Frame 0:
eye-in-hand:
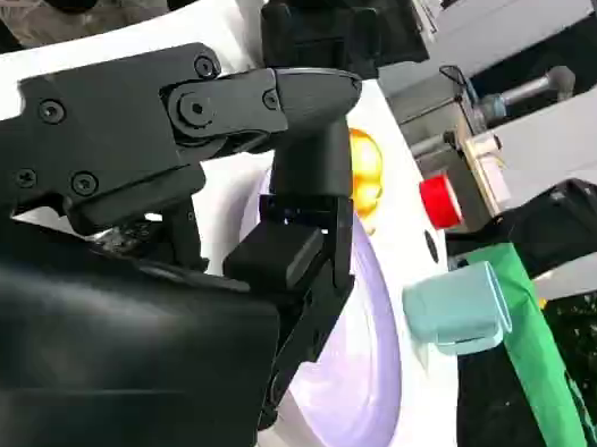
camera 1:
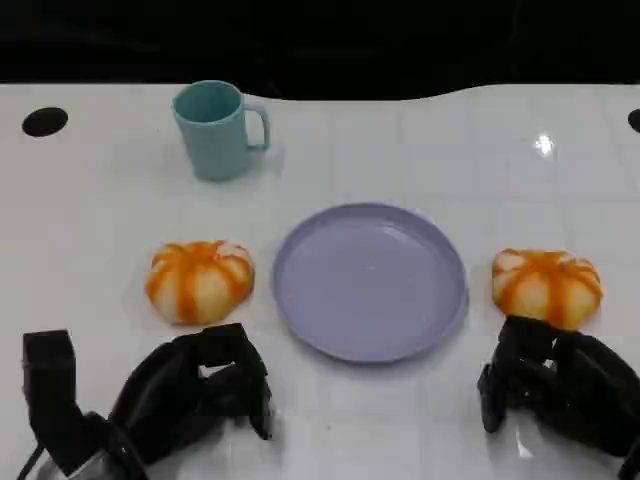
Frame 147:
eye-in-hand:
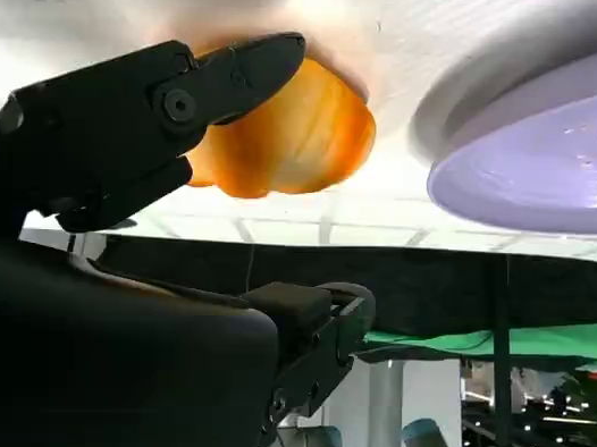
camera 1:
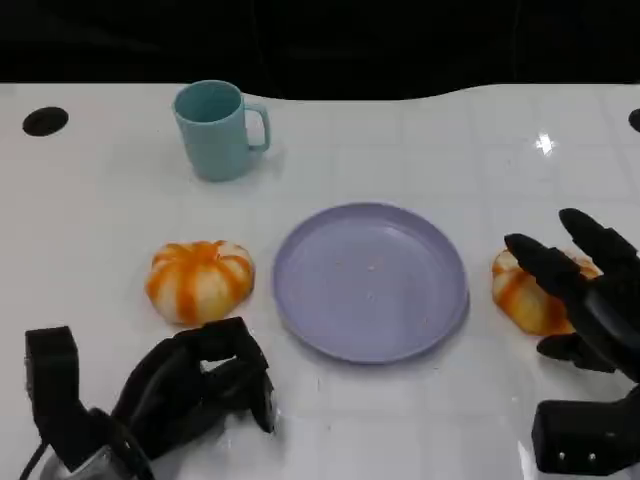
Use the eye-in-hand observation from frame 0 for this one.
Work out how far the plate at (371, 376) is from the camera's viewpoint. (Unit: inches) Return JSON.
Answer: {"result_in": 13}
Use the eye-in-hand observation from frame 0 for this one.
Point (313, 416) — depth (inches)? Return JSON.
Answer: {"result_in": 10}
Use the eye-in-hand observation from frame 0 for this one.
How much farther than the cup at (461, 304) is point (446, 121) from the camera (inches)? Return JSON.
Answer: {"result_in": 53}
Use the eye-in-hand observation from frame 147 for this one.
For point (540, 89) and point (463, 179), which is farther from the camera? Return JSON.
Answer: {"result": "point (463, 179)"}
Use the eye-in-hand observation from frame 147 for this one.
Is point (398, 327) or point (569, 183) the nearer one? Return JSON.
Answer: {"result": "point (569, 183)"}
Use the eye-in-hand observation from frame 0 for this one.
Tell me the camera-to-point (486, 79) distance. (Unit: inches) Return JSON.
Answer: {"result_in": 90}
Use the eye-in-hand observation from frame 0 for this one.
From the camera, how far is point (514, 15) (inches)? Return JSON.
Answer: {"result_in": 84}
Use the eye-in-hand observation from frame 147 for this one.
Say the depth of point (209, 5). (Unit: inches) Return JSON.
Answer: {"result_in": 5}
